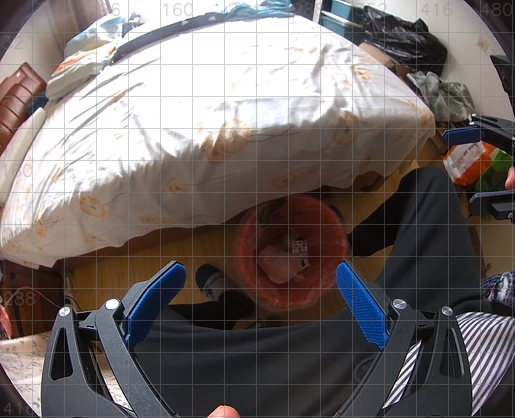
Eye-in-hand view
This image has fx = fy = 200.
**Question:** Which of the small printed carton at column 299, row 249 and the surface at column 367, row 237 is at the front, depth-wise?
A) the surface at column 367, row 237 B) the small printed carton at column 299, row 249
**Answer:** A

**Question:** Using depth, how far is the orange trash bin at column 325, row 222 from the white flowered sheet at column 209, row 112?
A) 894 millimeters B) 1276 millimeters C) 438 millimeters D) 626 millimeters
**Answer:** C

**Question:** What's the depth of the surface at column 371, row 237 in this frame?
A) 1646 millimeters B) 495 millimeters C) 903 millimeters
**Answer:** B

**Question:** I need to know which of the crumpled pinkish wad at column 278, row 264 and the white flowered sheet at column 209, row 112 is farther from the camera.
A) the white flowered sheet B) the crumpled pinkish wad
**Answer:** B

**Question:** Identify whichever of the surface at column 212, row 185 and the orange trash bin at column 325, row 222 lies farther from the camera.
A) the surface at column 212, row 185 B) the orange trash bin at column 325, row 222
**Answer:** B

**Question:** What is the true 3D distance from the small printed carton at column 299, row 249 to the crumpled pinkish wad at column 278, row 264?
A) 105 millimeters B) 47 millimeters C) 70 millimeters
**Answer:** A

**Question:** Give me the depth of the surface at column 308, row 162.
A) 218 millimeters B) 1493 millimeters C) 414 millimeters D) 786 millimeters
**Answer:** C

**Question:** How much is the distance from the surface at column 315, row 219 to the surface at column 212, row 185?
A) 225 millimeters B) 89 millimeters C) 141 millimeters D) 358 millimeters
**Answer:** D

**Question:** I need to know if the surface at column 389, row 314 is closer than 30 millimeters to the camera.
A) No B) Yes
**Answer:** A

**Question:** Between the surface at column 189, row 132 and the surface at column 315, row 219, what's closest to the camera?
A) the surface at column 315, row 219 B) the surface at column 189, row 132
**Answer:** B

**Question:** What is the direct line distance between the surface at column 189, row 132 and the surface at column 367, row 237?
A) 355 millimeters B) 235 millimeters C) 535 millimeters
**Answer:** C

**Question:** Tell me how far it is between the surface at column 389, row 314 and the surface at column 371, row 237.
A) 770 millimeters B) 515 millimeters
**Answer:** B

